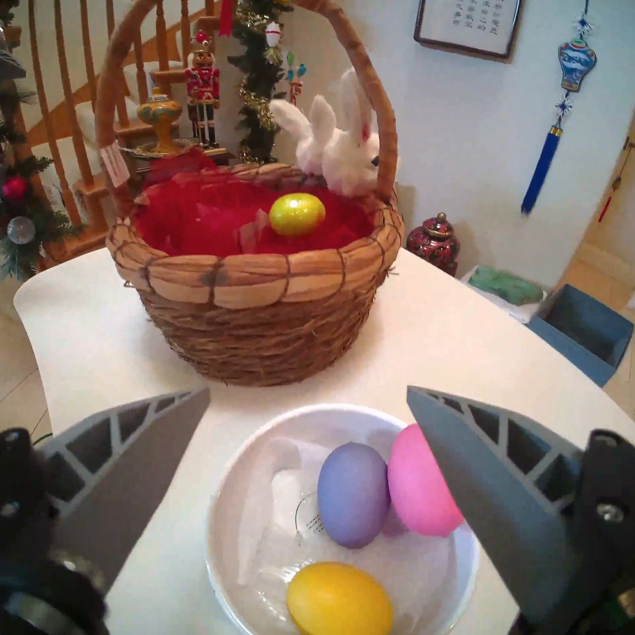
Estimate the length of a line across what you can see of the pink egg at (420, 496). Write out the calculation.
Real span ≈ 4.9 cm
Endpoints: (394, 441), (439, 536)
Span in the image = √((439 − 394)² + (536 − 441)²) = 105 px
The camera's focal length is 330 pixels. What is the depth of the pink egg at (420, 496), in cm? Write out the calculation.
Depth = focal length × real span ÷ span in the image = 330 × 4.9 ÷ 105 = 15.4 cm
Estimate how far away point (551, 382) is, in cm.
29.0
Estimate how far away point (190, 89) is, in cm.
96.8
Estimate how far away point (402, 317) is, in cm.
35.4
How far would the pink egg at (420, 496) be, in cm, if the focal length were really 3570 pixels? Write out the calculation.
Depth = focal length × real span ÷ span in the image = 3570 × 4.9 ÷ 105 = 166.6 cm
